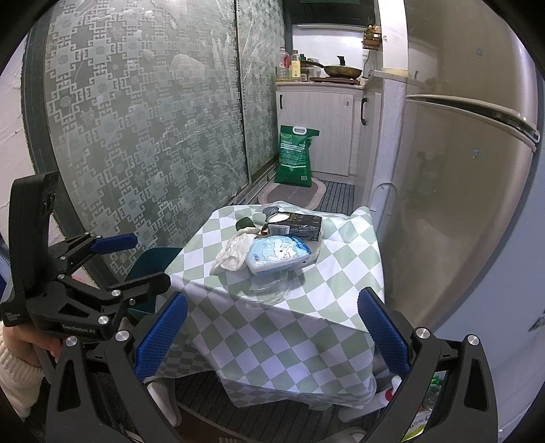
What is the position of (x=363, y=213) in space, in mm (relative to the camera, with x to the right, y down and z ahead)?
(167, -31, 354)

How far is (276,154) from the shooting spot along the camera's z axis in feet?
5.35

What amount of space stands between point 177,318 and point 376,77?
61.7cm

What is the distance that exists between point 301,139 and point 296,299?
1326 millimetres

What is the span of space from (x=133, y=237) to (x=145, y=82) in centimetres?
52.7

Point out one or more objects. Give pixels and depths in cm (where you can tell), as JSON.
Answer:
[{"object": "patterned glass door", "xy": [136, 136]}, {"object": "crumpled white paper", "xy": [232, 254], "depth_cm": 24.1}, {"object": "clear plastic lid", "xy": [269, 290]}, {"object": "light-blue tissue pack", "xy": [279, 254], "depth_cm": 23.7}, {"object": "green fruit", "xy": [244, 223], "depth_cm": 31.5}, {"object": "green-and-white checked cloth", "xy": [300, 324], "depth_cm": 20.4}]

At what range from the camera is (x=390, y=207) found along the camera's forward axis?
1.647 feet

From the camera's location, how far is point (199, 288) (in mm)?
239

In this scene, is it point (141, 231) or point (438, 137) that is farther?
point (141, 231)

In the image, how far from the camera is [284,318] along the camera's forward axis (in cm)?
21.0

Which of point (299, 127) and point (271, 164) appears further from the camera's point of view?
point (271, 164)

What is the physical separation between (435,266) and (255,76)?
132.0 cm

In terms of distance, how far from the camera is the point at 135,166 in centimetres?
48.9

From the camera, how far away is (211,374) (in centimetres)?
52.4

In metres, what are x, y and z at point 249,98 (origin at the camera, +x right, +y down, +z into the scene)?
(-0.132, -0.767, 1.040)

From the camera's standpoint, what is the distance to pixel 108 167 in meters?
0.41

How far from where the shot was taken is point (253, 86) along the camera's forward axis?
3.412 ft

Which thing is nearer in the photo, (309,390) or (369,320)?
(369,320)
